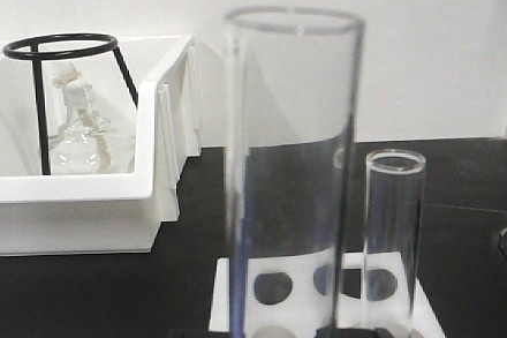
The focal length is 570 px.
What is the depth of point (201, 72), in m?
0.56
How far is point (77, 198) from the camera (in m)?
0.36
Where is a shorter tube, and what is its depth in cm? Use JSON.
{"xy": [395, 172], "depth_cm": 14.3}
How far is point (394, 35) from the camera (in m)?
0.54
